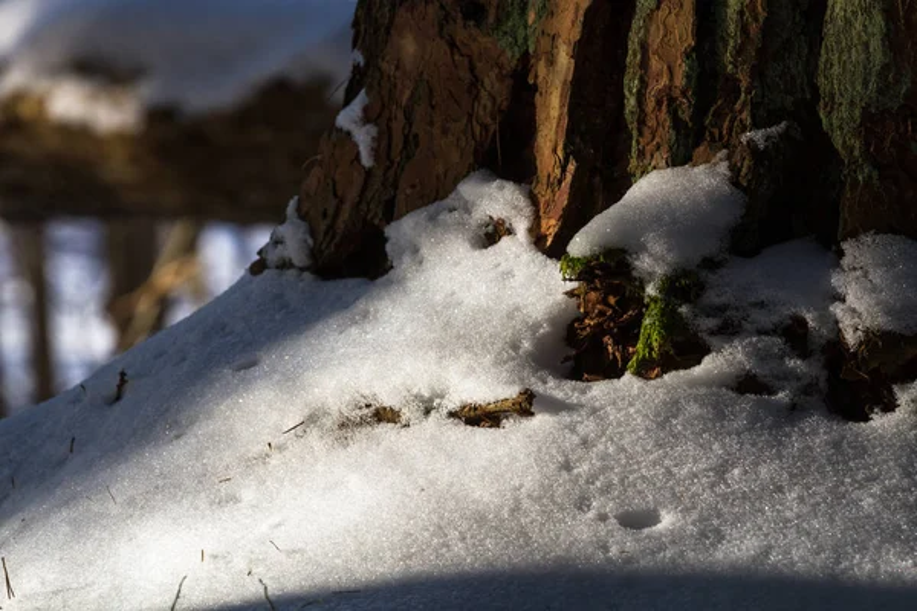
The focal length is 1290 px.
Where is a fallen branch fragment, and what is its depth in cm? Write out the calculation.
Location: (495, 410)
Edge pixels: (450, 416), (534, 400)
Apparent span = sqrt((534 - 450)^2 + (416 - 400)^2) = 86 px
Physical span ≈ 7.0 cm
Distance from the camera = focal length * physical span / apparent span = 1290 * 7.0 / 86 = 105.0 cm
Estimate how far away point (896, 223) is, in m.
1.04
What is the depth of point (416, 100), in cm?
124.6
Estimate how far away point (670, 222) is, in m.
1.08
